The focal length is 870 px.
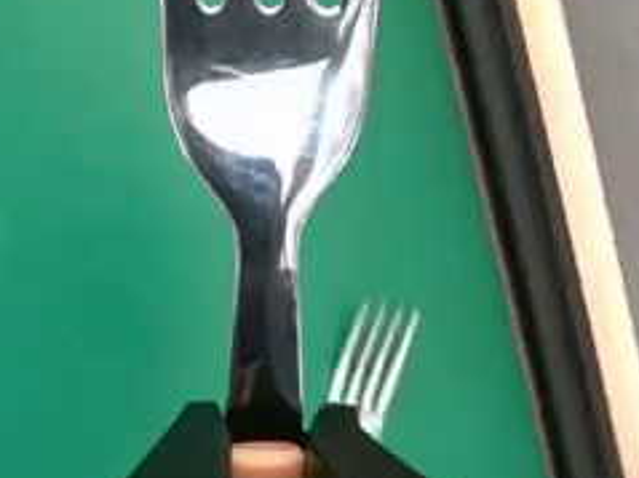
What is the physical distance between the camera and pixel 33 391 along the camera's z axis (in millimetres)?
320

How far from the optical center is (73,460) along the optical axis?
1.062ft

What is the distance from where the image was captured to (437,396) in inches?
13.85

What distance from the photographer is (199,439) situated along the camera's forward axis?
8.9cm

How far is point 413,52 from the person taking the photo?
1.136 feet

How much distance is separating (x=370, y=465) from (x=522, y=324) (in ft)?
0.930

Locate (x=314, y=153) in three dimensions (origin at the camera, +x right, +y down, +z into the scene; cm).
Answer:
(-0.1, -1.0, 10.5)

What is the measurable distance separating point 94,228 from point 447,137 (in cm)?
14.1

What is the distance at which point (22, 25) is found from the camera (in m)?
0.317

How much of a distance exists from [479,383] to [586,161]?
0.313 ft

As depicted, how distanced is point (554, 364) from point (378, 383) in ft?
0.229

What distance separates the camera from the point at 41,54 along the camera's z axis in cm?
31.8

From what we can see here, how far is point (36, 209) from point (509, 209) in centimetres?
18.3

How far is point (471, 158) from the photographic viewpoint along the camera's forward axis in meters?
0.352

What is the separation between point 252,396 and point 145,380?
0.786 ft

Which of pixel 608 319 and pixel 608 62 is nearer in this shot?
pixel 608 319

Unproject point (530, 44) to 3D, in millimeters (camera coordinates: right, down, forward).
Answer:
(76, -72, 343)

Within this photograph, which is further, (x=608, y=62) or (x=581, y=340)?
(x=608, y=62)

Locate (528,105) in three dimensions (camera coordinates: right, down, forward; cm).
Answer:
(7.6, -5.0, 34.6)

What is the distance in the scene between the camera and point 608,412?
0.353 metres

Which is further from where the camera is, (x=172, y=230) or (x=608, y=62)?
(x=608, y=62)
